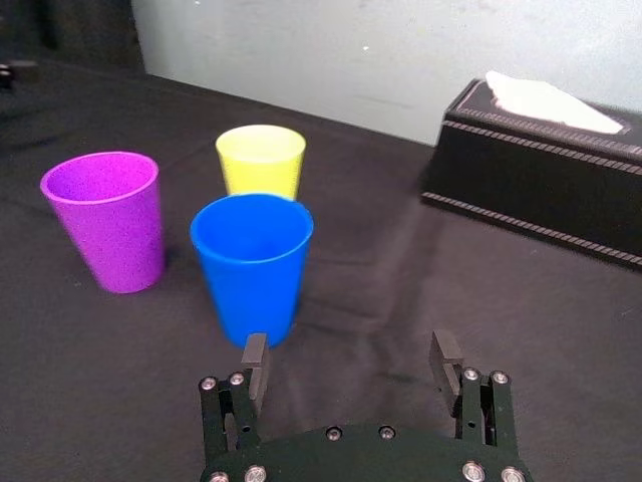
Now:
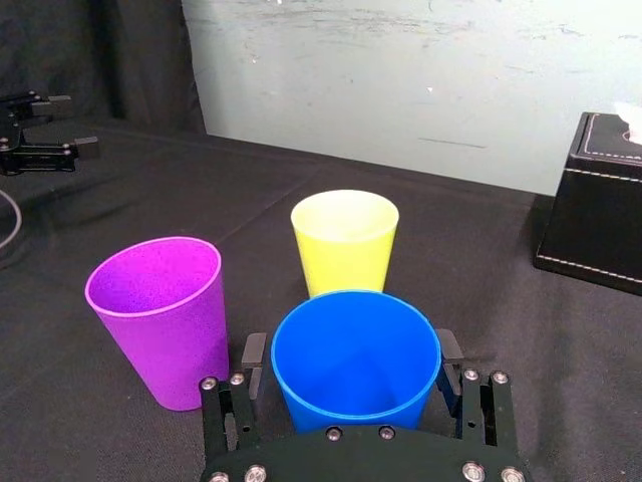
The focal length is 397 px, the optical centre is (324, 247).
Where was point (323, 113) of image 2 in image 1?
[265, 63]
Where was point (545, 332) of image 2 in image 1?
[418, 248]
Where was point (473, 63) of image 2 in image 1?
[404, 27]
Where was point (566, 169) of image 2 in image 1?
[443, 123]
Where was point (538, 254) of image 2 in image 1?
[423, 192]
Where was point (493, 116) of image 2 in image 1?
[419, 79]
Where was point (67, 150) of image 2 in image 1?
[5, 70]
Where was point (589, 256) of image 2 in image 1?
[460, 194]
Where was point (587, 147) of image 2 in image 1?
[462, 105]
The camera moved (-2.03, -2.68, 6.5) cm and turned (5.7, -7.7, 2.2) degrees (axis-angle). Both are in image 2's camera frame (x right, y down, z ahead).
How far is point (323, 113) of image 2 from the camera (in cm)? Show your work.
In image 1: (265, 63)
Lens distortion: small
Without the rotation = (265, 63) rotated by (-5.7, 7.7, -2.2) degrees = (314, 112)
Disparity in x = 314 - 323 = -9 px, too small to triangulate
Depth ≈ 82.8 cm
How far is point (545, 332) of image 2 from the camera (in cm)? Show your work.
In image 1: (418, 248)
Lens distortion: small
Without the rotation = (418, 248) rotated by (-5.7, 7.7, -2.2) degrees = (478, 284)
Disparity in x = 478 - 545 = -67 px
Pixels from centre = 478 - 324 = 154 px
Depth = (focal length * move right - pixels from centre * move ahead) / disparity = (397 * (-2.03) - 154 * 6.5) / (-67) = (-805.91 - 1001) / (-67) = -1806.91 / (-67) = 27.0 cm
